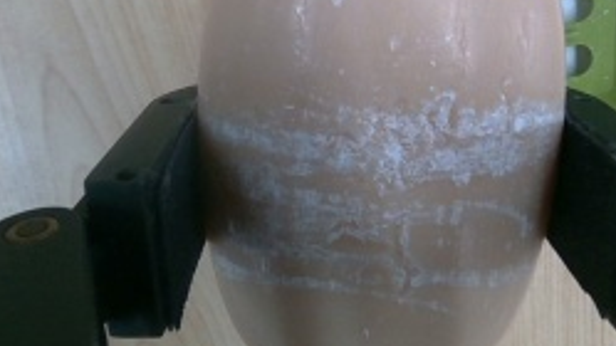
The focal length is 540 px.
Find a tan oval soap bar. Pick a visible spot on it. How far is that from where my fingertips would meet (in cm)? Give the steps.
Where the fingertips would meet: at (383, 137), depth ~ 11.2 cm
Tan oval soap bar: at (382, 63), depth ~ 6.1 cm
Ahead = object depth - fingertip depth = 6.1 - 11.2 = -5.1 cm
Right of the fingertips ~ -0.4 cm
Down from the fingertips ~ -1.1 cm
Total distance = sqrt(ahead**2 + right**2 + down**2) = sqrt((-5.1)**2 + (-0.4)**2 + (-1.1)**2) = 5.2 cm
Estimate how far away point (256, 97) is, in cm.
6.4
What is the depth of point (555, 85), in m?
0.069
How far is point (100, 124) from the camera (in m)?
0.160
